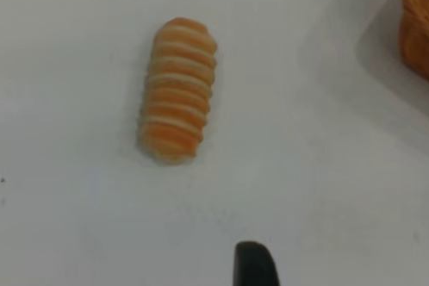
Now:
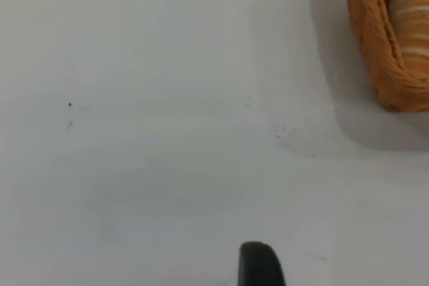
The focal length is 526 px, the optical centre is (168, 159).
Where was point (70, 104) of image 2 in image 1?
[2, 180]
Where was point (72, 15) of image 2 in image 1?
[9, 78]
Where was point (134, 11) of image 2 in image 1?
[75, 77]
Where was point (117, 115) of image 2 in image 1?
[51, 194]
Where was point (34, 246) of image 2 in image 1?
out of view
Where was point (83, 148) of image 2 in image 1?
[12, 231]
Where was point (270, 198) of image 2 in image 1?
out of view
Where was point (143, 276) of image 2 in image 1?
out of view
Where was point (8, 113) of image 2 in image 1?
out of view
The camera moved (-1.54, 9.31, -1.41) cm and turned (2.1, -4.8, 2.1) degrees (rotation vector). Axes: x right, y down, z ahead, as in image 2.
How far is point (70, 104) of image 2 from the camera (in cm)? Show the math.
Same point in image 1: (2, 180)
Lens distortion: small
With the camera's turn undone = (2, 180) rotated by (-2.1, 4.8, -2.1) degrees = (50, 204)
Parallax in y = 204 - 104 = 100 px
Pixels from centre = 204 - 159 = 45 px
Depth = (focal length · move down - pixels from centre · move ahead) / parallax = (526 · 9.31 - 45 · (-1.41)) / 100 = (4897.06 - (-63.45)) / 100 = 4960.51 / 100 = 49.6 cm
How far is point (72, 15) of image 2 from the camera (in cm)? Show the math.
Same point in image 1: (9, 78)
Lens distortion: small
With the camera's turn undone = (9, 78) rotated by (-2.1, 4.8, -2.1) degrees = (54, 104)
Parallax in y = 104 - 15 = 89 px
Pixels from centre = 104 - 159 = -55 px
Depth = (focal length · move down - pixels from centre · move ahead) / parallax = (526 · 9.31 - (-55) · (-1.41)) / 89 = (4897.06 - 77.55) / 89 = 4819.51 / 89 = 54.2 cm
